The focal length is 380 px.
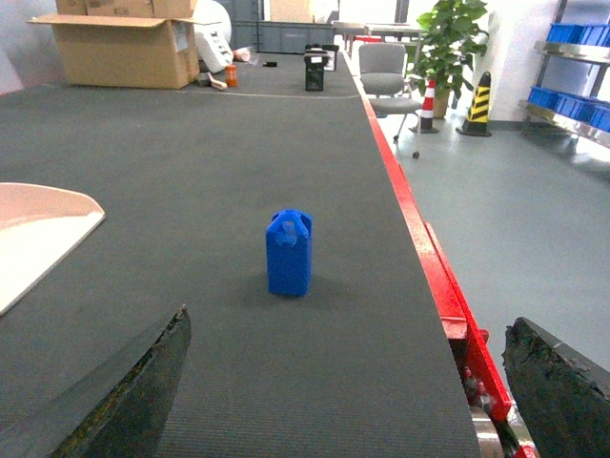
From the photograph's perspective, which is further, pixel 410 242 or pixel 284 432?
pixel 410 242

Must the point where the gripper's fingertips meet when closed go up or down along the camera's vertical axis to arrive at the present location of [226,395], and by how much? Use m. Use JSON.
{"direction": "down", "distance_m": 0.115}

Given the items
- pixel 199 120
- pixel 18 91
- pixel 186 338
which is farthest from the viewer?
pixel 18 91

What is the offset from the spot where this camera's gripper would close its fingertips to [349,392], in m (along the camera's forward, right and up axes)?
(0.235, 0.023, -0.114)

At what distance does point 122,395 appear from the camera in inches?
2.64

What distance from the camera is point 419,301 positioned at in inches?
17.36

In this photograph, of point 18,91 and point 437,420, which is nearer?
point 437,420

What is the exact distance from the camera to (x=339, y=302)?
1.427 ft

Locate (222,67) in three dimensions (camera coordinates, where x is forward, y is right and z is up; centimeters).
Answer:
(193.9, -46.6, 88.1)

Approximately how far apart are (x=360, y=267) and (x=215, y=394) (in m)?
0.243

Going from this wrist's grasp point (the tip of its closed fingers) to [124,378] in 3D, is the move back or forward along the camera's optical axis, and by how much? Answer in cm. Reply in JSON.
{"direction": "back", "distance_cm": 3.1}

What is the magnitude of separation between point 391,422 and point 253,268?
25.1 centimetres

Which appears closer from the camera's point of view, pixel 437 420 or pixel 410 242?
pixel 437 420

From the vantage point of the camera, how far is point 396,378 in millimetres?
351

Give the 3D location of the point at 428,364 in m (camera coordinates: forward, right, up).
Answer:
(0.366, 0.111, -0.122)

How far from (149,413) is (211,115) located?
3.945 feet

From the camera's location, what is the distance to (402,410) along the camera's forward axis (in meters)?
0.324

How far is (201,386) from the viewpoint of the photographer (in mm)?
336

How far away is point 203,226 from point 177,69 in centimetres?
118.3

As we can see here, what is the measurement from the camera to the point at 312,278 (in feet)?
1.557

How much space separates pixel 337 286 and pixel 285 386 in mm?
153

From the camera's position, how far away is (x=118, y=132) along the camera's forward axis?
39.29 inches

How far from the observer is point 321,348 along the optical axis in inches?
14.85

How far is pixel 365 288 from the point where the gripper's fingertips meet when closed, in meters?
0.364

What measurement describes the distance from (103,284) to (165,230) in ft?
0.456

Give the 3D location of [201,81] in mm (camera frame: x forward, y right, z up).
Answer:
(1578, -467, 657)

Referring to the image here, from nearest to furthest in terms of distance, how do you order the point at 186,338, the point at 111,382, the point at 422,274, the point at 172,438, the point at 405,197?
the point at 111,382
the point at 186,338
the point at 172,438
the point at 422,274
the point at 405,197
